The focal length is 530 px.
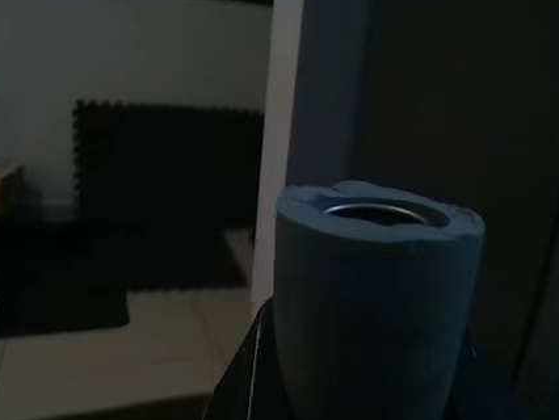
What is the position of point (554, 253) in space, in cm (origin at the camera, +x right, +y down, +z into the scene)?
(27.4, 4.4, 52.6)

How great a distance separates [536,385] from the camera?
556 millimetres

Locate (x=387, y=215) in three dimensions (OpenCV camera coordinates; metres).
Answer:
(0.014, 0.001, 0.071)

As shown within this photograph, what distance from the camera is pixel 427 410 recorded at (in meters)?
0.066

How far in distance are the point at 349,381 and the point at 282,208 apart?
22mm

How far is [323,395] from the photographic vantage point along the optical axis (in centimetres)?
6.4

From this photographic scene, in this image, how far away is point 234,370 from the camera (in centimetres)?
7.4

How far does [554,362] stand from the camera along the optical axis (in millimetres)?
533

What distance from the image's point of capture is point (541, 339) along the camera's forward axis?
54.8cm

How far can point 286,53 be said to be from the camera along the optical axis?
915 millimetres

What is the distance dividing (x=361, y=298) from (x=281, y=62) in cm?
92.3

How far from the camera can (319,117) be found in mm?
917

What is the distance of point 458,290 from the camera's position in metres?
0.061

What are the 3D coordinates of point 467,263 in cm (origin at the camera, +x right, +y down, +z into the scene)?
(2.2, 0.6, 6.1)
